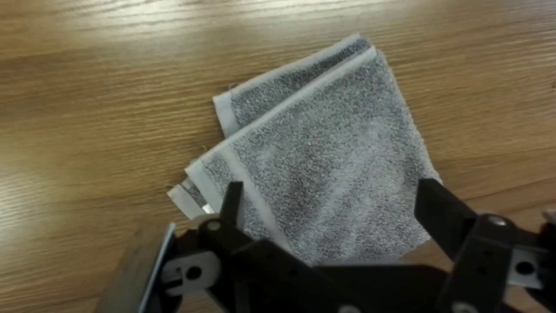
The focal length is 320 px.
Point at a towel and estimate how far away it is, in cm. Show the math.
Location: (242, 104)
Edges: (218, 118), (355, 34)
Span in the image = sqrt((355 - 218)**2 + (118 - 34)**2) = 161 px
Physical span ~ 12.9 cm
Depth = focal length * physical span / span in the image = 320 * 12.9 / 161 = 25.6 cm
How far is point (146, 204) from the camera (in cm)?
27.8
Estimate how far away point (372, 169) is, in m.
0.281
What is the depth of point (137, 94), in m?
0.259
